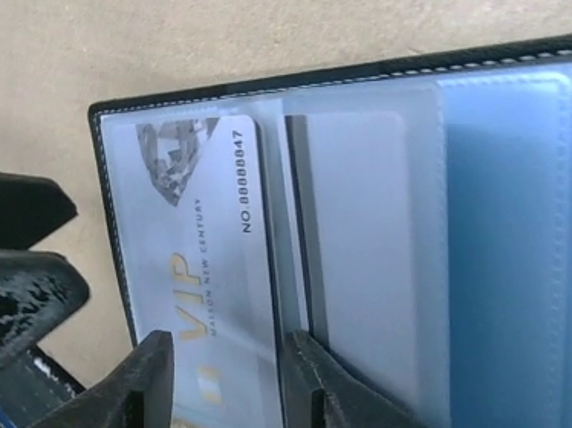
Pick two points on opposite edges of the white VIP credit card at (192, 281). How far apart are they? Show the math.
True size ≈ 9.2 cm
Opposite edges: (177, 111), (206, 424)
Size in pixels = √((206 − 177)² + (424 − 111)²) = 314 px
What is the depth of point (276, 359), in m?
0.153
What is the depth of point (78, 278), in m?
0.128
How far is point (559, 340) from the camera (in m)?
0.098
